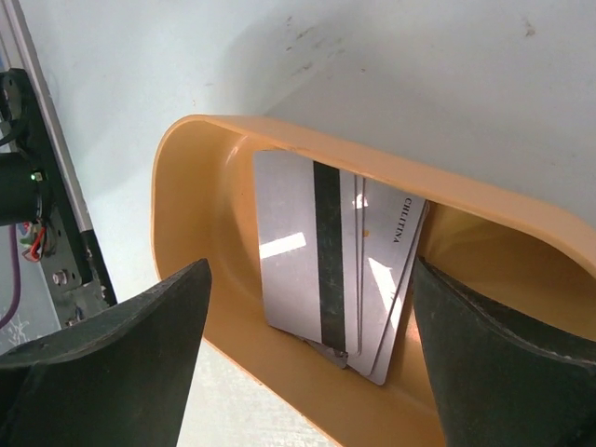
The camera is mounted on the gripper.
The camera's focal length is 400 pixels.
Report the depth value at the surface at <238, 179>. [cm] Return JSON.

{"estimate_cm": 20.5}

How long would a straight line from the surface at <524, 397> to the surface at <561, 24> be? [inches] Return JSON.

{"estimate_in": 4.2}

